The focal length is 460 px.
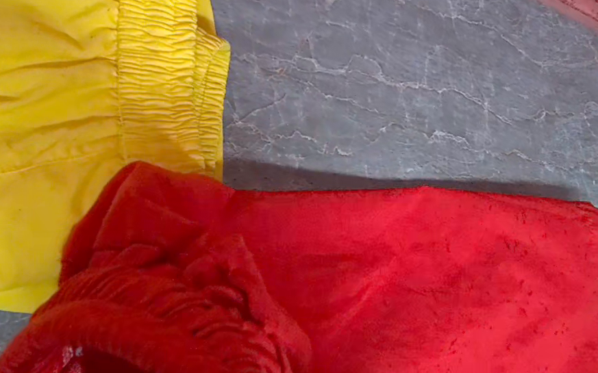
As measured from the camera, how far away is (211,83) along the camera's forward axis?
1.059ft

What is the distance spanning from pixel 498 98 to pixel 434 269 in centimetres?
19.3

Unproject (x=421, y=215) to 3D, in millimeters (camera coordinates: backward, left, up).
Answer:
(-330, -85, -20)

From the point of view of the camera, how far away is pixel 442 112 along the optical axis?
414 mm

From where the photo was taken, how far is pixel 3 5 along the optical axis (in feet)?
0.83

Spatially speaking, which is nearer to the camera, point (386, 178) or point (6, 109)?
point (6, 109)

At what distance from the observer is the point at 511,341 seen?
1.131 ft

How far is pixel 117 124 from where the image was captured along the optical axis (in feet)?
0.88

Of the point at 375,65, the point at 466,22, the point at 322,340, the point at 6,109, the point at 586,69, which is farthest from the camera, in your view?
the point at 586,69

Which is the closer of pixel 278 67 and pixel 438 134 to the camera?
pixel 278 67

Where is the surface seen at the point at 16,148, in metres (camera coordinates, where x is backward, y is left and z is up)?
(-0.243, 0.154, 0.019)

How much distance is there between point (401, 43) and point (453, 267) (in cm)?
18.6

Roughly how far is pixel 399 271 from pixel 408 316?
0.094 ft

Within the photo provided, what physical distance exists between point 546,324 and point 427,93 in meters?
0.20

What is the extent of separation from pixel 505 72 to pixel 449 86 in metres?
0.07

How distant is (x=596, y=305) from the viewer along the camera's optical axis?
15.15 inches

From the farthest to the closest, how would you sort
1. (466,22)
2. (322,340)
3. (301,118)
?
(466,22) → (301,118) → (322,340)

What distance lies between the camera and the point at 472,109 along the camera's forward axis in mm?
428

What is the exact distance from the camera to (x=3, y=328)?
258mm

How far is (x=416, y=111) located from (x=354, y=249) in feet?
0.50

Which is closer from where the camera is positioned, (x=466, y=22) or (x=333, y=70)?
(x=333, y=70)

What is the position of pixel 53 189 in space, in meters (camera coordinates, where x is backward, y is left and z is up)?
(-0.242, 0.134, -0.002)

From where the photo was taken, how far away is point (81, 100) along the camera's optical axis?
0.861 ft
